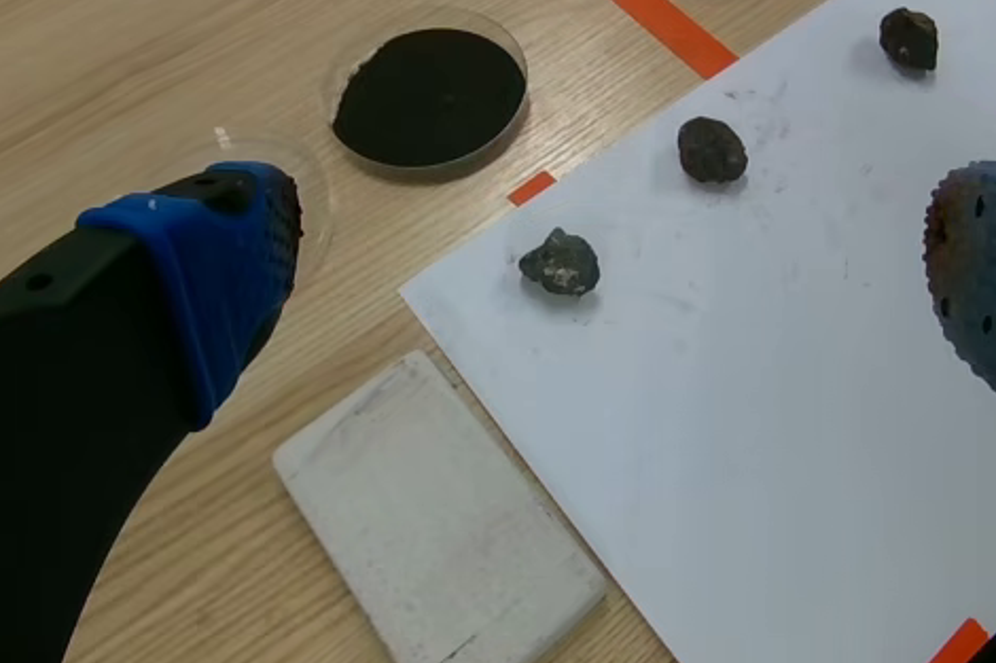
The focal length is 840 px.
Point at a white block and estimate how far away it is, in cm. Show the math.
Position in the image: (435, 515)
Opposite edges: (353, 594), (522, 473)
Size in pixels = √((522 − 353)² + (594 − 473)²) = 208 px
Actual size ≈ 6.2 cm
Distance = focal length × actual size / size in pixels = 840 × 6.2 / 208 = 25.0 cm
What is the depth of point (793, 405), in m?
0.28
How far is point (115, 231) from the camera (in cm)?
8.7
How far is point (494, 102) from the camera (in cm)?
35.8
